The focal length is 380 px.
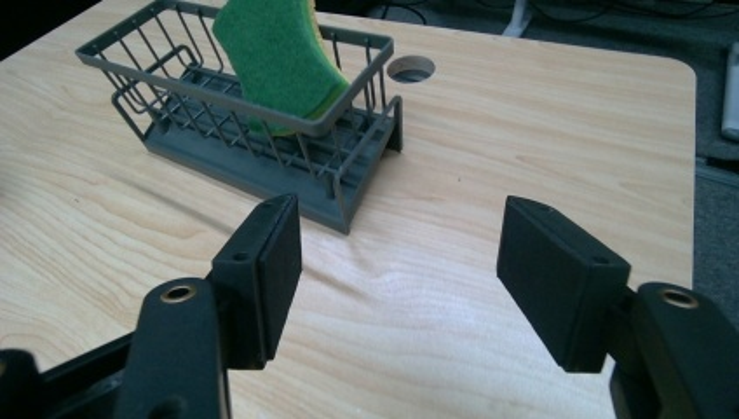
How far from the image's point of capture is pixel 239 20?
25.7 cm

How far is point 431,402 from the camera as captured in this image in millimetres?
209

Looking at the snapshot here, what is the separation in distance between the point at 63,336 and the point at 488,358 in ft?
0.923

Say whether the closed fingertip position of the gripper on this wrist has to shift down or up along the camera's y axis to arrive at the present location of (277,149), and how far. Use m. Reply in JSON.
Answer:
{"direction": "up", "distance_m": 0.057}

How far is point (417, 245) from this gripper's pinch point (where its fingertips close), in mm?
158

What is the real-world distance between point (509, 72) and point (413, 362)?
0.963 ft

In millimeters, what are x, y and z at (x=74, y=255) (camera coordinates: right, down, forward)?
(-234, 36, 298)

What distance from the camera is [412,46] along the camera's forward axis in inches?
16.45

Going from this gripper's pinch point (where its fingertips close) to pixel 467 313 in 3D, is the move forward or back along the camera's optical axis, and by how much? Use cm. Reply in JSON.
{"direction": "forward", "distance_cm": 12.3}

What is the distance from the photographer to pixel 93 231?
31.2 centimetres

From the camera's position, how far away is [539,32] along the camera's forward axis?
1.494 m

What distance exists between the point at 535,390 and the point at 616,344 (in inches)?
6.32

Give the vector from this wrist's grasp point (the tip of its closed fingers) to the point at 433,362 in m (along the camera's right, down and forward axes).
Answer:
(0.029, 0.080, 0.108)

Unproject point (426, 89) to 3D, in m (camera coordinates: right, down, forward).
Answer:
(0.057, -0.118, 0.370)

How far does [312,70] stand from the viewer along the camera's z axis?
0.775ft

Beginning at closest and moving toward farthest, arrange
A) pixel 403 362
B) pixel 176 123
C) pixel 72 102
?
1. pixel 403 362
2. pixel 176 123
3. pixel 72 102

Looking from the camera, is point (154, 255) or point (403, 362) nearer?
point (403, 362)

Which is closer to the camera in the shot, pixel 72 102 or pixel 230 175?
pixel 230 175

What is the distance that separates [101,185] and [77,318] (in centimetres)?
13.2

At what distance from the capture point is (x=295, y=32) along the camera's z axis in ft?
0.784

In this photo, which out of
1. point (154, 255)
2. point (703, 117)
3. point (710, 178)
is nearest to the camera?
point (154, 255)

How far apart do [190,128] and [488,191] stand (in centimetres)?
26.6

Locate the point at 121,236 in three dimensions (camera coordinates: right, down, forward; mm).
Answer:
(-200, 21, 304)

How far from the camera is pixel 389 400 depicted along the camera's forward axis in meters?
0.212

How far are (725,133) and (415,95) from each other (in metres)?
1.210

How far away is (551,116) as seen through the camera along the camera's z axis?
33.0 centimetres
